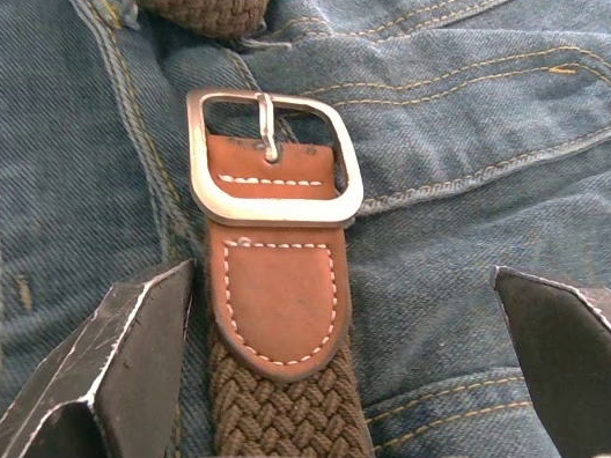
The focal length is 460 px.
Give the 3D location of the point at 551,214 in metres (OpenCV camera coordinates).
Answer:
(0.078, -0.004, 0.142)

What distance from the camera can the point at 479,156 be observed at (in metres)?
0.148

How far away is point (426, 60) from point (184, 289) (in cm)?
12.2

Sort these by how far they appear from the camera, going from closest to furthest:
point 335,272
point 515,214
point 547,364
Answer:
point 547,364 < point 335,272 < point 515,214

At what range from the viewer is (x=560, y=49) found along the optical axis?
6.99 inches

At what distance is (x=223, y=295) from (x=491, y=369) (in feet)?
0.225

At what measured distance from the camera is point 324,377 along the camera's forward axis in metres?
0.096

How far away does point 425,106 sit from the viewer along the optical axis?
0.153 m

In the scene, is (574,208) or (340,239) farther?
(574,208)

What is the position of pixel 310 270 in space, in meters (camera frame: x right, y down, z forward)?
(0.001, 0.010, 0.105)

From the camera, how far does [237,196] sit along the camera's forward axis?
108mm

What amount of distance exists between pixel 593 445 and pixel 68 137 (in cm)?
13.5

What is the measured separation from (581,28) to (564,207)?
9.5 centimetres

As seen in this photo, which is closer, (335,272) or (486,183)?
(335,272)

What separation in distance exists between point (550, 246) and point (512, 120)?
0.160 feet

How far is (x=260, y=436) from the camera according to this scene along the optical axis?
0.293 ft

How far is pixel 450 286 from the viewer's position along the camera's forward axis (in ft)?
0.393

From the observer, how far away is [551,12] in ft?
0.618

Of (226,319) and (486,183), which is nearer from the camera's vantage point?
(226,319)

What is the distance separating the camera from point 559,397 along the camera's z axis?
0.080 meters

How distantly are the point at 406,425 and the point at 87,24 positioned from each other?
137 mm

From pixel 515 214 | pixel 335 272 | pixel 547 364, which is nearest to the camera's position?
pixel 547 364

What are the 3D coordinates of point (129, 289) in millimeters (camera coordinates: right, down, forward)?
(-29, 10, 77)
